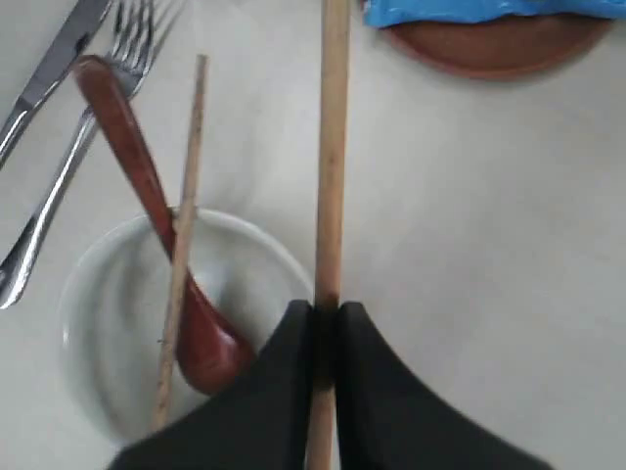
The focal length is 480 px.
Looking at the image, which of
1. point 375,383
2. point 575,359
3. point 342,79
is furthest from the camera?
point 575,359

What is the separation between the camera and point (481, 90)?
0.256 meters

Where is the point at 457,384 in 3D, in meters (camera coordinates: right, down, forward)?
(0.079, 0.092, 0.264)

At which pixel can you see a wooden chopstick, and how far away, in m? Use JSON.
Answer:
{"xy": [332, 148], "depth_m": 0.111}

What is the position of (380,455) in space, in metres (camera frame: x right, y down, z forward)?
(0.008, 0.028, 0.056)

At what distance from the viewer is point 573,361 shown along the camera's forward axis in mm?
257

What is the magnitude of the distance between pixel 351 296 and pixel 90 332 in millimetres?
135

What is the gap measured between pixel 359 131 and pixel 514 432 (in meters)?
0.183

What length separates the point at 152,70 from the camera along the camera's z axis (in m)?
0.272

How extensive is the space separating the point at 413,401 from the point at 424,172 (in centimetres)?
19.9

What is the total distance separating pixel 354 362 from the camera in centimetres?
8.6

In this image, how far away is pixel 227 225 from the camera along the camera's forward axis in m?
0.231

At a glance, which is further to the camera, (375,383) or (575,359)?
(575,359)

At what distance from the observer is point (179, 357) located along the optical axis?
24.2cm

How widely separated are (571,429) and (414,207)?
14.5 cm

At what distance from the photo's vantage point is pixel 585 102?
0.825 feet

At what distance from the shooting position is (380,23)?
24.2cm

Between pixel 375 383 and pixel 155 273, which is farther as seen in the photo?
pixel 155 273
